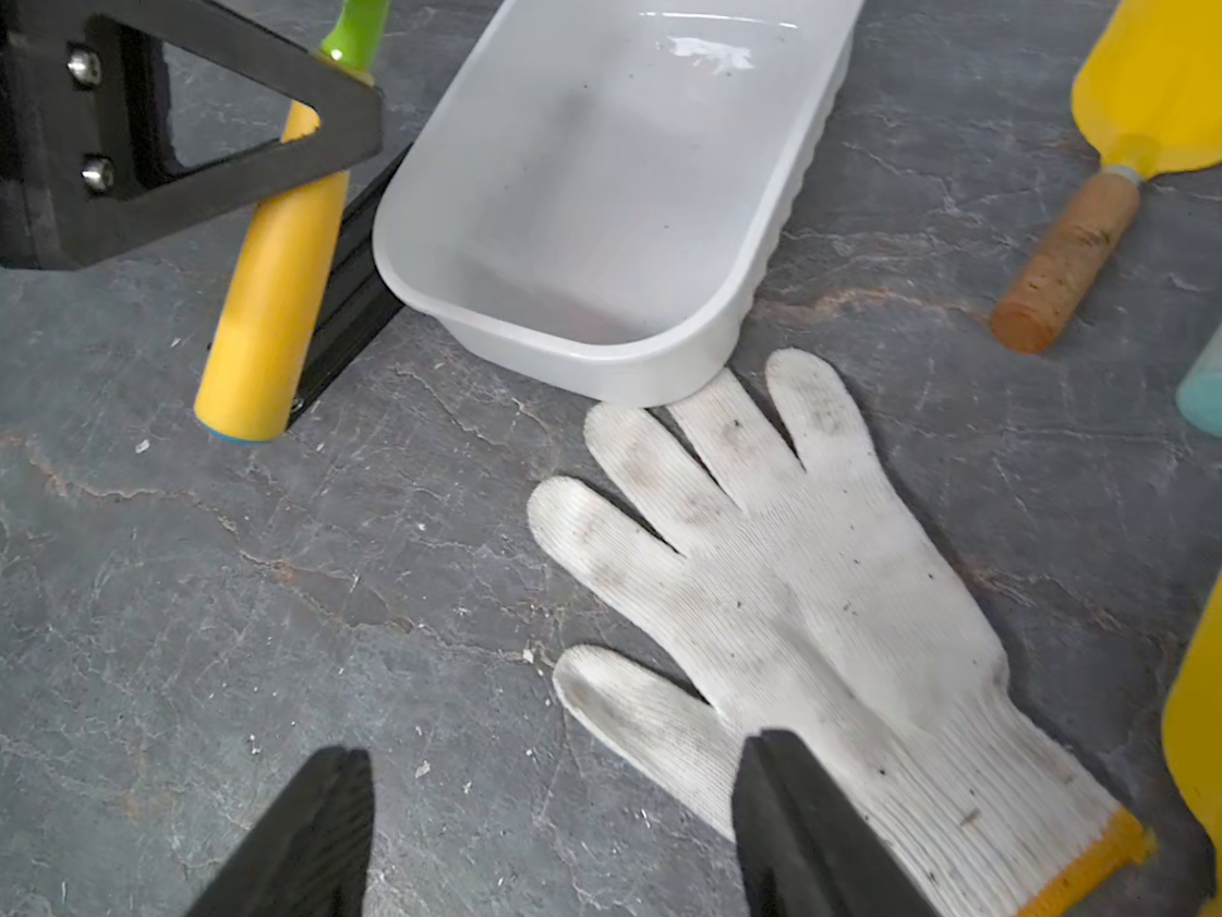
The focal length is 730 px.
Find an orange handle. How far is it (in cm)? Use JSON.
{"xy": [1044, 297], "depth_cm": 26.5}
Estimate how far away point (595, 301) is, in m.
0.35
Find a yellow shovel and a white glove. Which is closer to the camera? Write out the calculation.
Yellow shovel: at (1205, 46), depth ≈ 30.4 cm
White glove: at (798, 591), depth ≈ 26.6 cm
Depths: 26.6 < 30.4
Closer to the camera: white glove
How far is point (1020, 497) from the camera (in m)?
0.26
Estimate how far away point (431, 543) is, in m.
0.32
